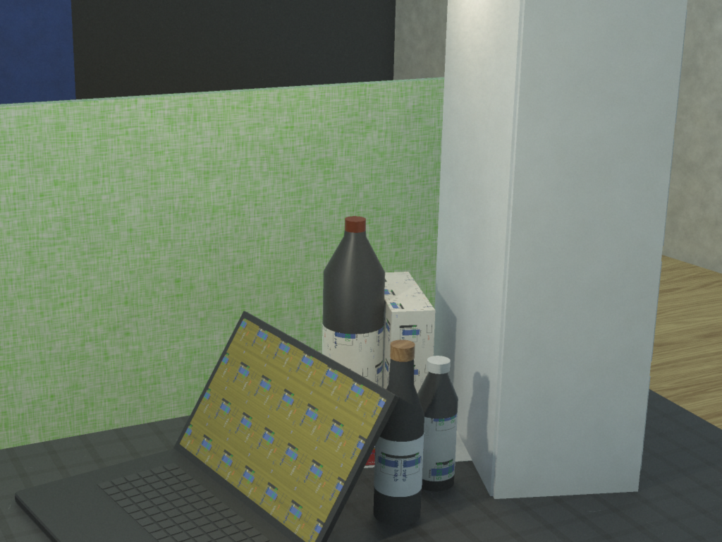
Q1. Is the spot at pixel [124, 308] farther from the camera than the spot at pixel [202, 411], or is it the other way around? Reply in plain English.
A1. The spot at pixel [124, 308].

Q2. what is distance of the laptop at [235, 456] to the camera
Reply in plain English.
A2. 1.62 metres.

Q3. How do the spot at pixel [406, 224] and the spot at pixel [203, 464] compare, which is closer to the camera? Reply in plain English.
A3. The spot at pixel [203, 464], by the look of it.

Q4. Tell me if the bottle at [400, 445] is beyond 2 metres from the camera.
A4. nope

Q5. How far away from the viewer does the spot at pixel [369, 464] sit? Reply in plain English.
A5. 1.71 metres, roughly.

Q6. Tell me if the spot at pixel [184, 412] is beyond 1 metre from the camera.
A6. yep

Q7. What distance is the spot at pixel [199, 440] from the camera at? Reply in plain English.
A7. It's roughly 1.69 metres from the lens.

